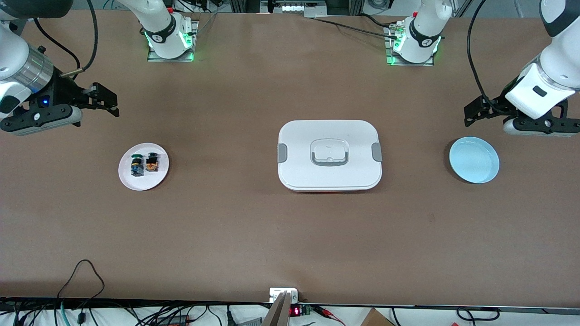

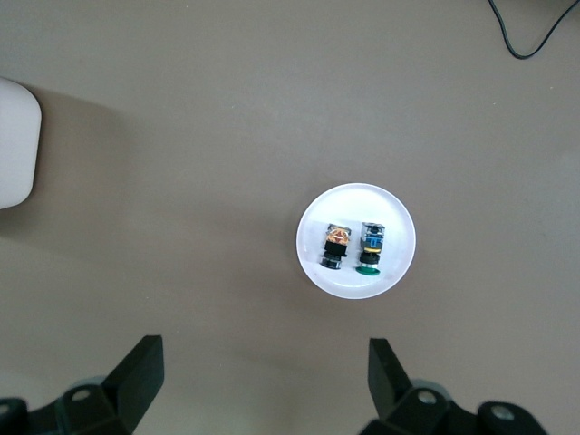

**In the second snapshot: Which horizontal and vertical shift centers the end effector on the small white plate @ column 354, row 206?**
Right by 4.5 in and up by 1.3 in

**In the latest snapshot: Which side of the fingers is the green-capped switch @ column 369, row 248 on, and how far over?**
Right by 5.2 in

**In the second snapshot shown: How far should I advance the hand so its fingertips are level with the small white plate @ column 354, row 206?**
15.7 in

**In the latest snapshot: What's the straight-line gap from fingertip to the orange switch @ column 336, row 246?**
15.1 in

